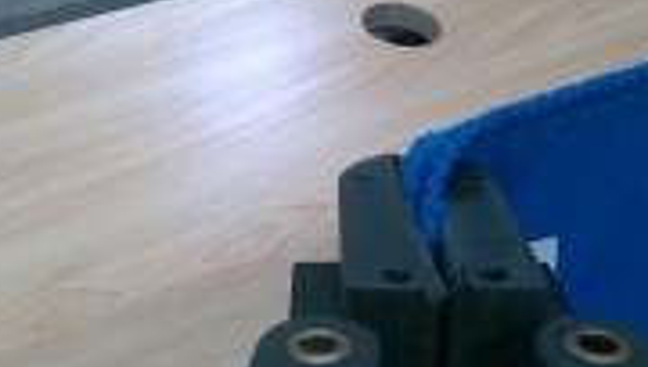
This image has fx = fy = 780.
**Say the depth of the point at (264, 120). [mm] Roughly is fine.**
392 mm

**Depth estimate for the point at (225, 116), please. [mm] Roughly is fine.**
390 mm

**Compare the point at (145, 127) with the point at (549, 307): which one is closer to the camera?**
the point at (549, 307)

